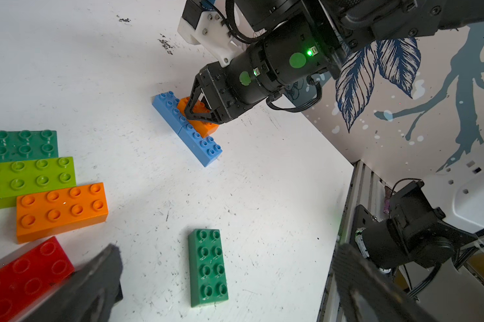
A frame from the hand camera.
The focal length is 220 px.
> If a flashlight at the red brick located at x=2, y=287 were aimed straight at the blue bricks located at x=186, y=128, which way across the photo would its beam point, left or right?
right
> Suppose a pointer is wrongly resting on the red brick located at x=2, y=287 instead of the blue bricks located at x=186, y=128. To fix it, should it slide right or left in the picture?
right
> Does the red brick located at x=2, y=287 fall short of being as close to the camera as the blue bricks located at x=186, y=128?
no
